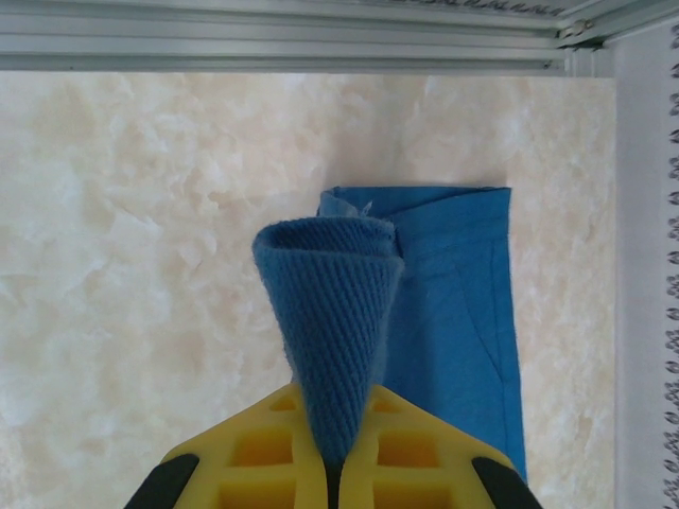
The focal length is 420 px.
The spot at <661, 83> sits 15.7 inches from the camera.
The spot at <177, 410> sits 10.0 inches from the camera.
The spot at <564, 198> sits 15.6 inches from the camera.
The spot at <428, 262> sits 12.7 inches from the camera.
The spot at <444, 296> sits 13.2 inches from the camera.
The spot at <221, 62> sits 9.8 inches from the camera.
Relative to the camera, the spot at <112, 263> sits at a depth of 9.1 inches.
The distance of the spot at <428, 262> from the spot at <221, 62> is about 7.9 inches.
